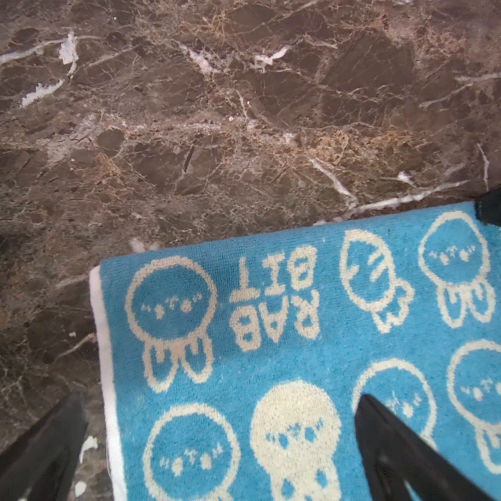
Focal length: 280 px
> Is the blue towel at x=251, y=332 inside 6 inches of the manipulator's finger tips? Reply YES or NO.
YES
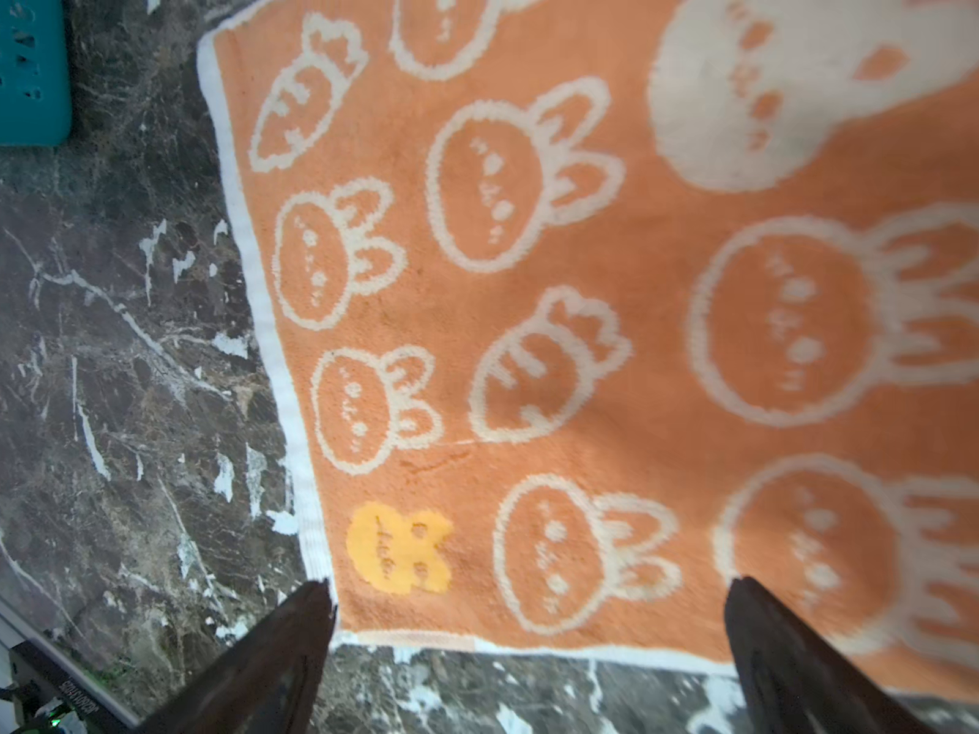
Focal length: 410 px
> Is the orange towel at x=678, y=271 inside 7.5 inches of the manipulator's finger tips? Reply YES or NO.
YES
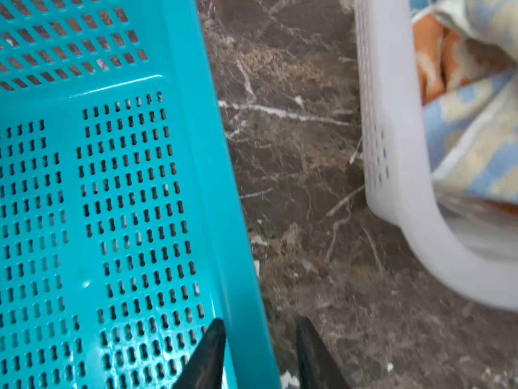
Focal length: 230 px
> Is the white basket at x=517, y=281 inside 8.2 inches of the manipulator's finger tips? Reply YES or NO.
YES
